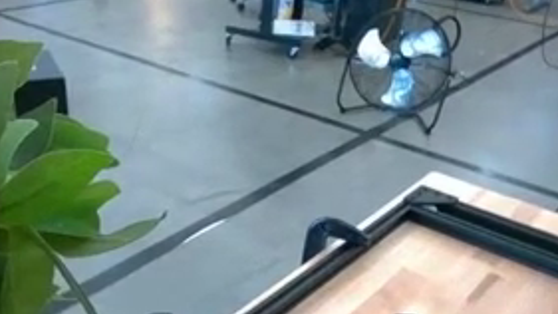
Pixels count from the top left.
For the surface at (233, 247) versus the surface at (139, 165), the deeper object is the surface at (139, 165).
The distance from the camera to the surface at (473, 215) is 2.8 ft.
The depth of the surface at (207, 209) is 8.0 ft.
The surface at (209, 150) lies at a distance from the surface at (139, 165) of about 1.1 ft.
